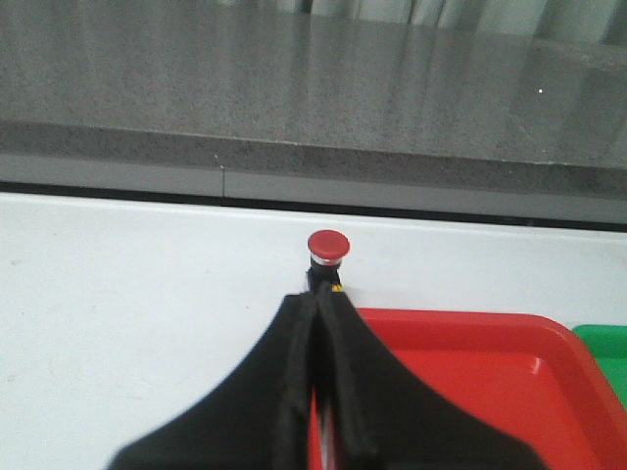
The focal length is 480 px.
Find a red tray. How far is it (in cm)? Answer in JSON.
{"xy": [519, 371], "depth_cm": 43.6}
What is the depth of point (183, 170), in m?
0.567
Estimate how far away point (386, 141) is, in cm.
56.7
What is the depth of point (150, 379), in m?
0.388
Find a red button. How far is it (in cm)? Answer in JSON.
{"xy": [327, 244], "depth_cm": 43.3}
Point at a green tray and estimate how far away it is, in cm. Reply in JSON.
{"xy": [605, 342], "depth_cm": 44.9}
